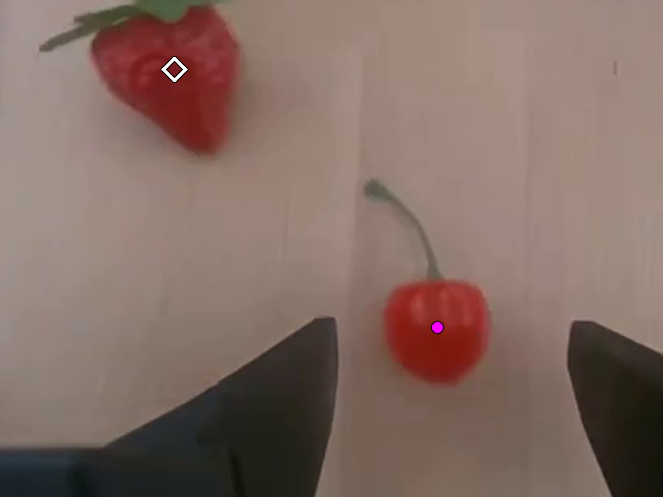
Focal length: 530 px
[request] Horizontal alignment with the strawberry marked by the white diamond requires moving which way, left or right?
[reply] left
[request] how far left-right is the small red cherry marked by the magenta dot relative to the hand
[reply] left 2mm
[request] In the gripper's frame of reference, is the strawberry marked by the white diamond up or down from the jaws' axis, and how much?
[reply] up 56mm
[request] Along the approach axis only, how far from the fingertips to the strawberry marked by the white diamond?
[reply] about 29mm
